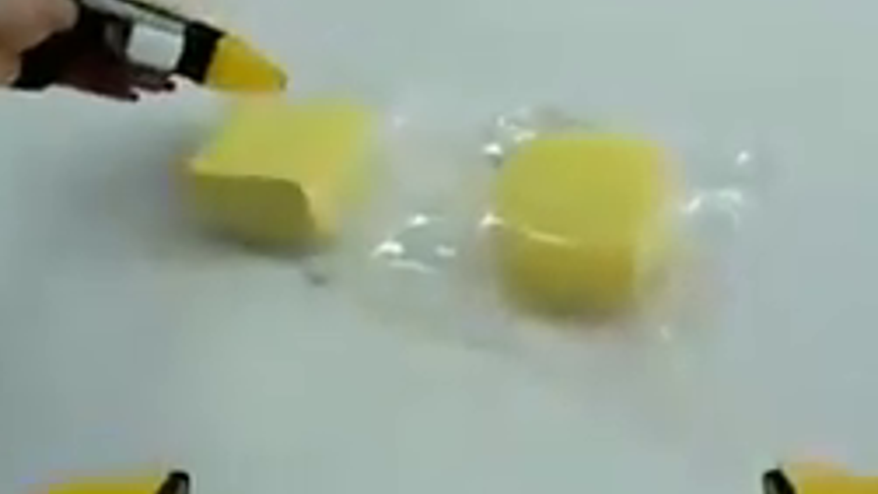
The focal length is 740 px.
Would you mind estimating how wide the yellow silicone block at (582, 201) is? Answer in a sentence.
In reality, the yellow silicone block at (582, 201) is 7.4 centimeters wide.
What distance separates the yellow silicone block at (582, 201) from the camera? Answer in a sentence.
The yellow silicone block at (582, 201) is at a depth of 30.0 centimeters.
